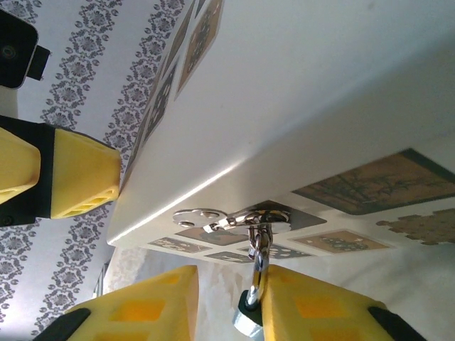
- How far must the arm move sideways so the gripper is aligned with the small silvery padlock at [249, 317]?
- right 6 mm
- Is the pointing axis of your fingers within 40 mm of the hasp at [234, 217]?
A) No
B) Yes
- B)
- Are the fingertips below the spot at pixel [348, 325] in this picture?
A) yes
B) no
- B)
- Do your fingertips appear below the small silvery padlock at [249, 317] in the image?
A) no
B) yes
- A)
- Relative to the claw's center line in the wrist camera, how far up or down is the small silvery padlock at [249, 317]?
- down 5 mm
